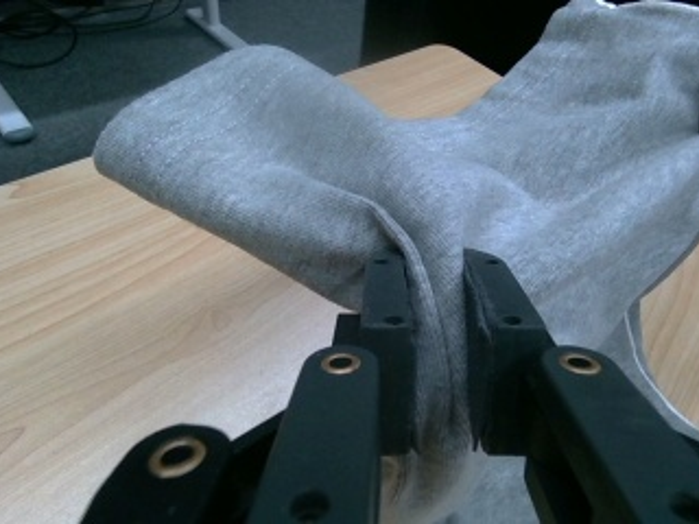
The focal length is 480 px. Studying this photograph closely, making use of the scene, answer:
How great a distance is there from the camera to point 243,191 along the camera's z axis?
0.105m

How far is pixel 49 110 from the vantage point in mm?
1381

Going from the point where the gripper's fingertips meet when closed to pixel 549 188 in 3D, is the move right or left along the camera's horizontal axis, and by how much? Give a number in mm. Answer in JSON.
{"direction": "right", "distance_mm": 50}

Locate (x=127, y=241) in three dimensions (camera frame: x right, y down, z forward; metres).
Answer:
(-0.144, -0.014, 0.320)

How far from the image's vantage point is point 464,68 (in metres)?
0.534

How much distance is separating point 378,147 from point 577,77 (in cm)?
10.7

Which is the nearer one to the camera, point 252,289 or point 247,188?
point 247,188

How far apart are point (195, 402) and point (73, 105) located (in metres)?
1.448

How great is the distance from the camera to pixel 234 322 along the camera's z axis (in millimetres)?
290

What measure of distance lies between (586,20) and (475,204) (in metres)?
0.115

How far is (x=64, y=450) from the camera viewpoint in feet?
0.772

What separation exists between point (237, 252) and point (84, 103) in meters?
1.369

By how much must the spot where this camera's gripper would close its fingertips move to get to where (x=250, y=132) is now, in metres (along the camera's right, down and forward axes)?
(-0.041, -0.038, 0.002)

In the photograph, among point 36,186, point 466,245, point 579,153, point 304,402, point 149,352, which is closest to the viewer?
point 304,402

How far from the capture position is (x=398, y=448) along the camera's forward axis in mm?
80

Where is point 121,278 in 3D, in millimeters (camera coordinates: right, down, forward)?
(-139, 10, 301)

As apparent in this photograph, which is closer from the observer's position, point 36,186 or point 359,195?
point 359,195

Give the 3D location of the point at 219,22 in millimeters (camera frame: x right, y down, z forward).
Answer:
(-467, -866, 1746)

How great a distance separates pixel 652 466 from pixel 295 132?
3.92 inches

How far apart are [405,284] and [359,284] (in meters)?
0.024

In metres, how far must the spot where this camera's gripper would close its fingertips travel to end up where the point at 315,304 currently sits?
0.197

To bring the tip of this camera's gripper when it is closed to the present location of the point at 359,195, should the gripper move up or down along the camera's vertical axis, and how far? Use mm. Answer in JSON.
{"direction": "up", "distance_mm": 24}

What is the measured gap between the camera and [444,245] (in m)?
0.100

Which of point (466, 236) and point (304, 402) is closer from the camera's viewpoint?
point (304, 402)

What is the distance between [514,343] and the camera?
0.246ft

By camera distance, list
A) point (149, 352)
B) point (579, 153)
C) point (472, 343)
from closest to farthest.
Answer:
point (472, 343), point (579, 153), point (149, 352)

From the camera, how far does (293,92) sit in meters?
0.120
